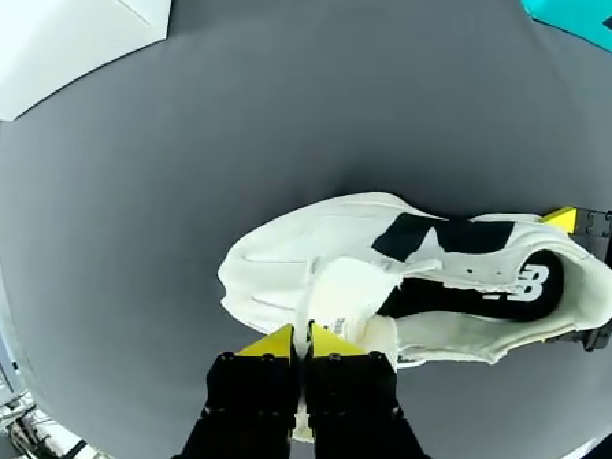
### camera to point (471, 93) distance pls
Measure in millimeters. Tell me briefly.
202 millimeters, roughly.

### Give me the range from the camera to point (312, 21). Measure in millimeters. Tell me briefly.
The camera is 210 millimeters from point (312, 21).

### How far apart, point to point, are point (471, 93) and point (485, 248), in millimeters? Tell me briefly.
approx 145 millimeters

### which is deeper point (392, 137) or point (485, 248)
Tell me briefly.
Looks like point (392, 137).

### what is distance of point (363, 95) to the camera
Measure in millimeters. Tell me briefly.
Somewhere near 215 millimeters.

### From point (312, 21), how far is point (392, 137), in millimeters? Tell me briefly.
That's roughly 129 millimeters.

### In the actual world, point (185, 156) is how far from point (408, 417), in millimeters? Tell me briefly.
Somewhere around 346 millimeters.

